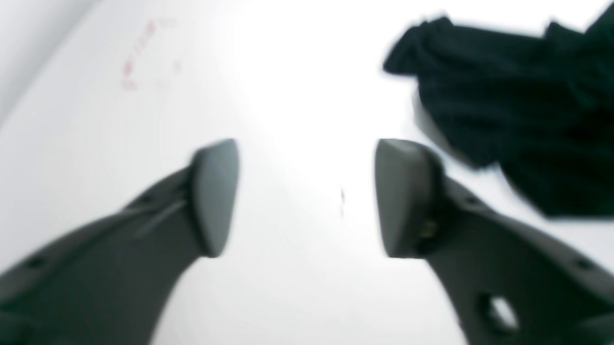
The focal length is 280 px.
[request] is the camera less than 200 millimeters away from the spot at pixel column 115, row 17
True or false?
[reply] false
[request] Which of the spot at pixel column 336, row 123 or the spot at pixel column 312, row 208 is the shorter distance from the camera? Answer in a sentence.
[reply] Out of the spot at pixel column 336, row 123 and the spot at pixel column 312, row 208, closest to the camera is the spot at pixel column 312, row 208.
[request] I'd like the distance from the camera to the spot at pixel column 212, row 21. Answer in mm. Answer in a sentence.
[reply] From the look of it, the spot at pixel column 212, row 21 is 453 millimeters from the camera.
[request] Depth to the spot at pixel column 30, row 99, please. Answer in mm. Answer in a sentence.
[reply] The spot at pixel column 30, row 99 is at a depth of 406 millimeters.
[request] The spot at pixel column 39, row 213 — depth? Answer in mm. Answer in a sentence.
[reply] The camera is separated from the spot at pixel column 39, row 213 by 281 millimeters.
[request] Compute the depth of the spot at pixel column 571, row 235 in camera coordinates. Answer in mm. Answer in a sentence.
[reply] The photo places the spot at pixel column 571, row 235 at a depth of 199 millimeters.
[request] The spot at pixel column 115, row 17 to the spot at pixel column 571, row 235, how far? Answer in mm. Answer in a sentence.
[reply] The spot at pixel column 115, row 17 and the spot at pixel column 571, row 235 are 704 millimeters apart.
